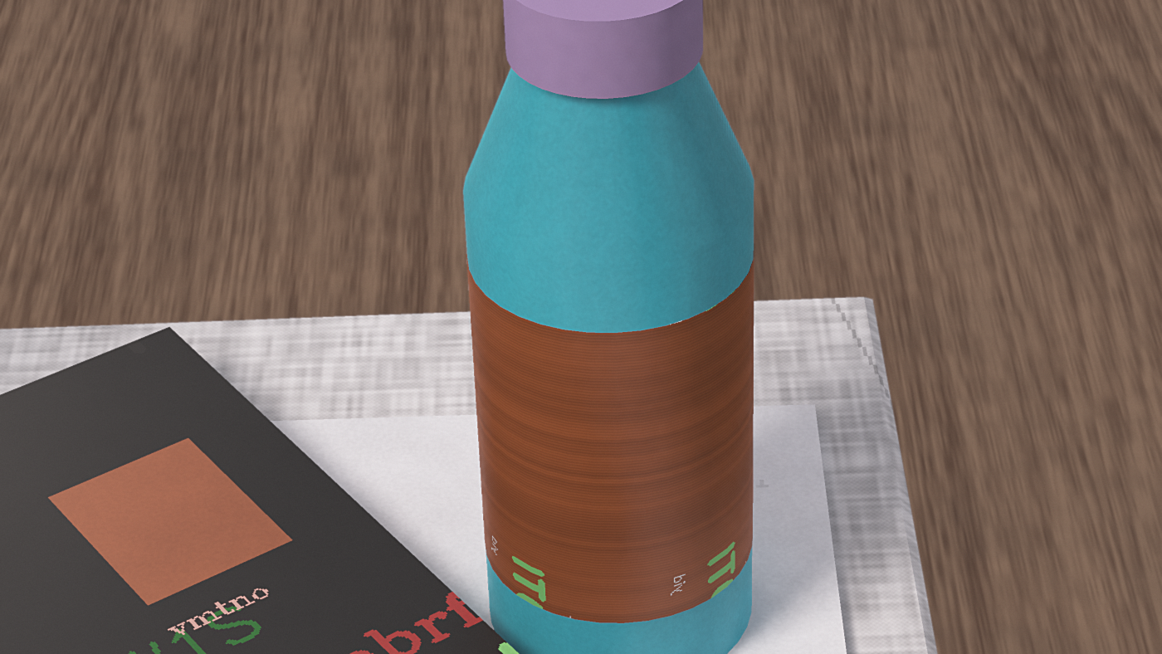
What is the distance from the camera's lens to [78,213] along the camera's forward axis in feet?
6.684

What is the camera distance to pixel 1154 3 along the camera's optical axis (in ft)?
7.332

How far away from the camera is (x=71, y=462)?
0.525 m

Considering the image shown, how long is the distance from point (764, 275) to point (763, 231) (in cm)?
5.3

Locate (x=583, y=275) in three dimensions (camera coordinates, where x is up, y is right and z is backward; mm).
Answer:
(8, 0, -442)

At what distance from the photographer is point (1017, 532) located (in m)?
1.721

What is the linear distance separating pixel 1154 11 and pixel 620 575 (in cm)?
182.4

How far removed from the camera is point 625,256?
17.33 inches

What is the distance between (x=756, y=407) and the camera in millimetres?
553

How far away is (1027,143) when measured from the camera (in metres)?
2.076

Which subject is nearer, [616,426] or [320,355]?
[616,426]

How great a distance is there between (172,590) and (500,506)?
0.060m

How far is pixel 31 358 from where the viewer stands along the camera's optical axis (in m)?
0.579

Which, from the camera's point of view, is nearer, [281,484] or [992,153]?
[281,484]

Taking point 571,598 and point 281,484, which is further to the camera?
point 281,484

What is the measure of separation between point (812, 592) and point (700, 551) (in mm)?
39

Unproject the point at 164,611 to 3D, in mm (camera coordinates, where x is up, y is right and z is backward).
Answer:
(-48, -70, -491)
